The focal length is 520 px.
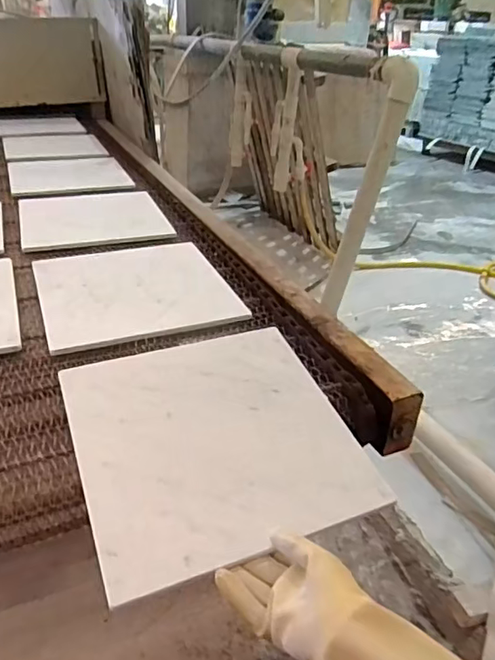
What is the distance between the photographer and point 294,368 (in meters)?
0.693

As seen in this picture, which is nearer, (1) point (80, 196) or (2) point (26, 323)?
(2) point (26, 323)

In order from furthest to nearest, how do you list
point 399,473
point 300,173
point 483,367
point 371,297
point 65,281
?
1. point 371,297
2. point 300,173
3. point 483,367
4. point 399,473
5. point 65,281

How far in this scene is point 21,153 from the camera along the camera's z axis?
5.131ft

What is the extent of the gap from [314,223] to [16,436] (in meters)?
2.180

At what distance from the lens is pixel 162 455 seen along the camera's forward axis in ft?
1.847

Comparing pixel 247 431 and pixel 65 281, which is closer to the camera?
pixel 247 431

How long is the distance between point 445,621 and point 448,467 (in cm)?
42.5

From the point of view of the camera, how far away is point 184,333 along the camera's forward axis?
775 millimetres

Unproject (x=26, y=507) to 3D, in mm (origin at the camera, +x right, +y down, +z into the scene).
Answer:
(-225, 181, 534)

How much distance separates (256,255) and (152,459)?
56.7 centimetres

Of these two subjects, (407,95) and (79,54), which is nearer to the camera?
(407,95)

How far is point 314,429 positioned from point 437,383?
52.60 inches

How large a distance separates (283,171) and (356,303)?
710 mm

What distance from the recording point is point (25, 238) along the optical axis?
40.48 inches

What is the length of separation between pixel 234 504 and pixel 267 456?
0.229 feet

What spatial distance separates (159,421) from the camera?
599 mm

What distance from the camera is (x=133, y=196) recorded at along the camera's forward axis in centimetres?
125.7

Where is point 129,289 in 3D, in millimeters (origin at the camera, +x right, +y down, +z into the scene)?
(-191, -65, 845)

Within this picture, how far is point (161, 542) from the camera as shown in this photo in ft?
1.610

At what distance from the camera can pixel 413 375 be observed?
1.781m

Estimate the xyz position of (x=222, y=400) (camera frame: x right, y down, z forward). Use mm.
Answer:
(-31, 85, 638)

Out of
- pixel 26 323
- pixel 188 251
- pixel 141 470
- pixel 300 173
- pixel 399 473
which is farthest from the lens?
pixel 300 173
